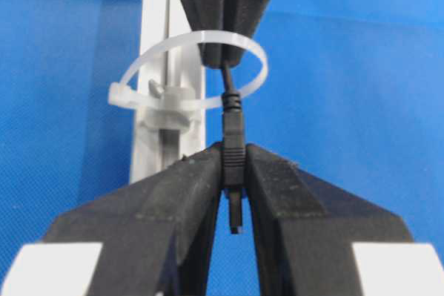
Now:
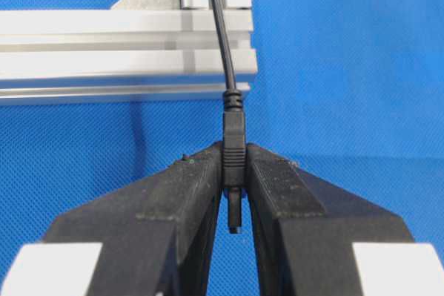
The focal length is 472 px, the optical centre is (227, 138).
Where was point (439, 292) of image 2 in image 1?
on the gripper
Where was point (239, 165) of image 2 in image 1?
moved
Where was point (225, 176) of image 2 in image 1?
moved
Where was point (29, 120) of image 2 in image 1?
out of view
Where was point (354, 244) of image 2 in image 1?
on the gripper
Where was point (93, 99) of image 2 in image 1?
out of view
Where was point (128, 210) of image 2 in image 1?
on the gripper
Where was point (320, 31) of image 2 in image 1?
out of view
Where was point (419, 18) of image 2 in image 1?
out of view
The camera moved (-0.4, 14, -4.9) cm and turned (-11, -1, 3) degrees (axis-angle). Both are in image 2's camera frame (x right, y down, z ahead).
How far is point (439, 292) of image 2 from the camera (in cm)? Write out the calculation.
Match in image 1: it moves with the camera, so can't triangulate
Depth by eye ≈ 6.2 cm
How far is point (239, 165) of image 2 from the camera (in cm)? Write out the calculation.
Match in image 1: it moved, so can't triangulate
Depth by eye ≈ 14.7 cm
